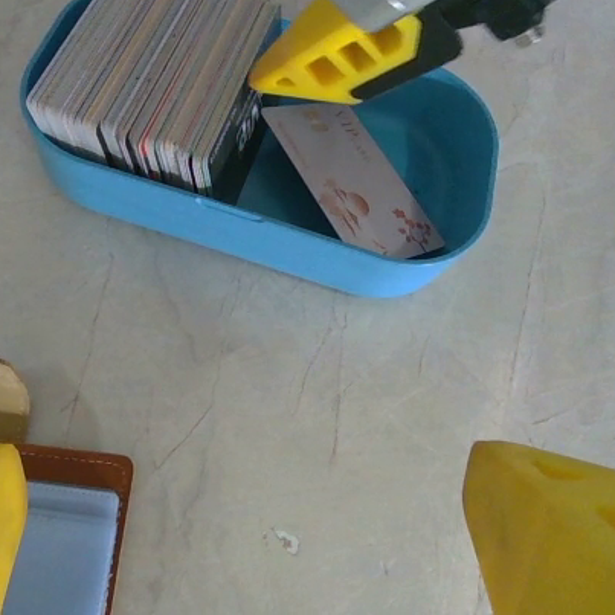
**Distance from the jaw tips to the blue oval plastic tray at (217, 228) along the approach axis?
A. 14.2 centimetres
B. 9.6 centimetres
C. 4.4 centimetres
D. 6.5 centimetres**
A. 14.2 centimetres

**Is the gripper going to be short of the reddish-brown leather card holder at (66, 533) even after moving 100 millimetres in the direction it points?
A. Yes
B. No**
B. No

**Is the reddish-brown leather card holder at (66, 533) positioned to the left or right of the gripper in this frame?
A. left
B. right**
A. left

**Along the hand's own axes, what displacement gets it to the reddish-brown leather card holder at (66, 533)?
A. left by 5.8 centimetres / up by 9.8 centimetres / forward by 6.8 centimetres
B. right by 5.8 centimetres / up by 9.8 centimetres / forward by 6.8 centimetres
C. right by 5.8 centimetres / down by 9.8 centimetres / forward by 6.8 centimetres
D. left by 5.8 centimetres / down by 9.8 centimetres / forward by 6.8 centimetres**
D. left by 5.8 centimetres / down by 9.8 centimetres / forward by 6.8 centimetres

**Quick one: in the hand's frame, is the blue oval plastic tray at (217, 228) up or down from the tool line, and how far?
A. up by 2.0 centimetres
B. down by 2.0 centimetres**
B. down by 2.0 centimetres

